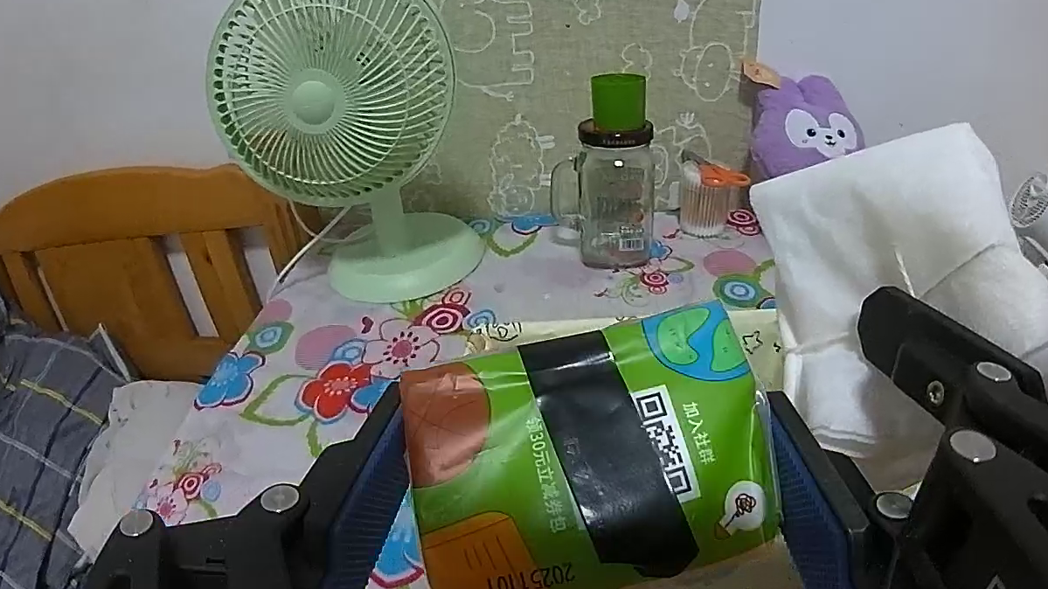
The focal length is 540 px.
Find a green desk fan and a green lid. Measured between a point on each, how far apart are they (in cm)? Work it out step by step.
Green desk fan: at (332, 72), depth ≈ 35.1 cm
Green lid: at (619, 95), depth ≈ 47.2 cm
Gap across the image ≈ 21.8 cm
Depth gap = 47.2 - 35.1 = 12.1 cm
Total distance = sqrt(gap across the image^2 + depth gap^2) = sqrt(21.8^2 + 12.1^2) = 24.9 cm
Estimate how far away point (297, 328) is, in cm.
45.4
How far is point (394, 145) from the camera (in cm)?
40.0
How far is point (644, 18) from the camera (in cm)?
56.2
